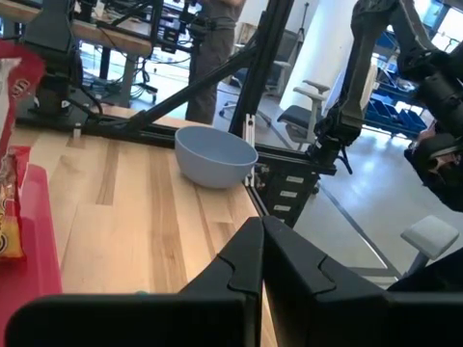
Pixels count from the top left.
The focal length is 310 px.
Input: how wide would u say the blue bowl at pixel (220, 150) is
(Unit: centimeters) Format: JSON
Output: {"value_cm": 12.7}
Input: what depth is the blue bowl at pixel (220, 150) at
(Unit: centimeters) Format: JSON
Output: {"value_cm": 60.8}
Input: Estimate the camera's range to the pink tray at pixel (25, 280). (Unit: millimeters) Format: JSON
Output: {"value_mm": 292}
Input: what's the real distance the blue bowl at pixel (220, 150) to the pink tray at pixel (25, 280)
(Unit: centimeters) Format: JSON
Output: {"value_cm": 38.7}
